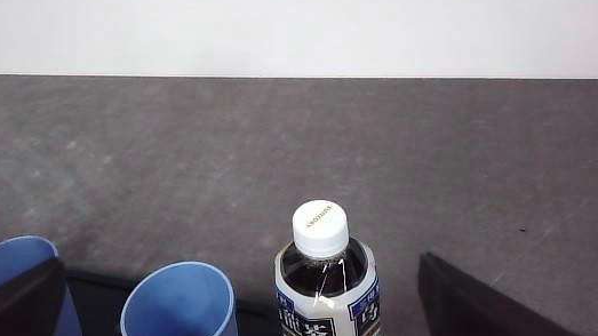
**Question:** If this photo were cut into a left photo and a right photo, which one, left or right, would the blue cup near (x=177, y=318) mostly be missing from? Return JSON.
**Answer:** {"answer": "right"}

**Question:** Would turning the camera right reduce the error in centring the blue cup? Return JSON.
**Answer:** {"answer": "no"}

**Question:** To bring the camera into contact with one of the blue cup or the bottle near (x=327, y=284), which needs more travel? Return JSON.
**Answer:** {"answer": "the blue cup"}

